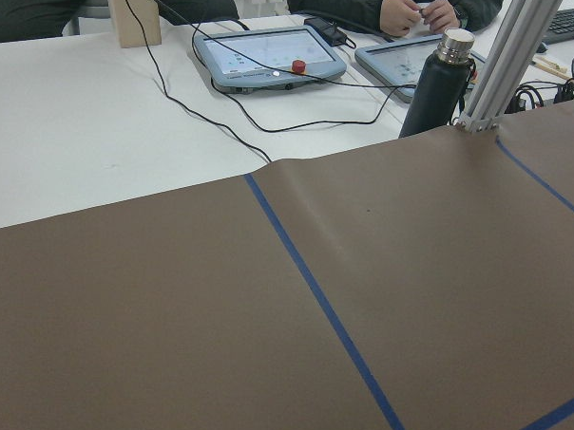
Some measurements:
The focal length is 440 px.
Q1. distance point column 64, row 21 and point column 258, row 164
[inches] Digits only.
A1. 28.7

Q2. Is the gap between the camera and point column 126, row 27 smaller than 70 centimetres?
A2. no

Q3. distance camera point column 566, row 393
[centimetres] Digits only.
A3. 41.5

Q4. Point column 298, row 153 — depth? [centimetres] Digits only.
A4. 79.6

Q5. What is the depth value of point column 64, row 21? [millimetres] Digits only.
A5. 1103

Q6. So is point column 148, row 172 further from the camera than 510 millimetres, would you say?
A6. yes

